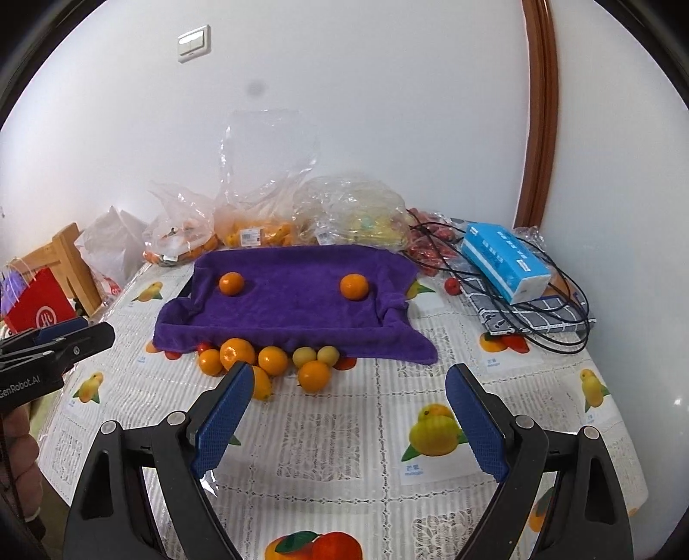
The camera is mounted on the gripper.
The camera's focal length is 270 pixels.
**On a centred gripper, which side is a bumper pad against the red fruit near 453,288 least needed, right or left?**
Left

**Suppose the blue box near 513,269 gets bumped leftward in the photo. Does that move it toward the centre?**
Yes

